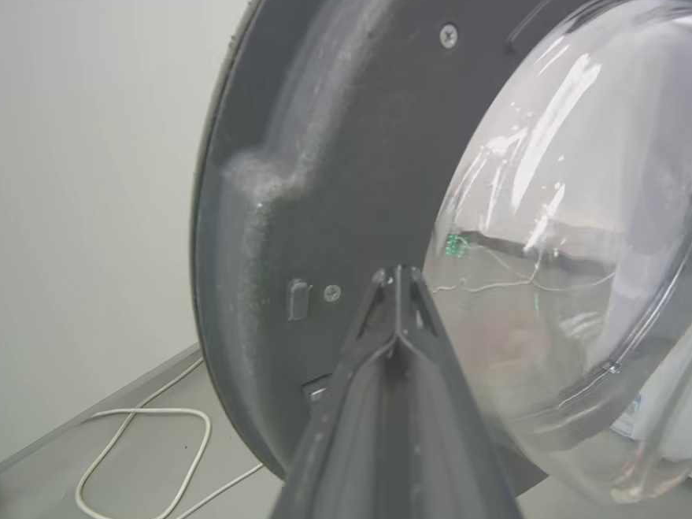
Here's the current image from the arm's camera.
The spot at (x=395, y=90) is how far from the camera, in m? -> About 0.126 m
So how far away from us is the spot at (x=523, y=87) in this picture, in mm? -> About 143 mm
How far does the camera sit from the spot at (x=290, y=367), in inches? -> About 5.7 in
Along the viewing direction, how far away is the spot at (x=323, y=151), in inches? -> About 4.9 in
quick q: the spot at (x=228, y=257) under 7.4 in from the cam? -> Yes
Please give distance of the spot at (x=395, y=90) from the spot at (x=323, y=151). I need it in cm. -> About 3.2 cm
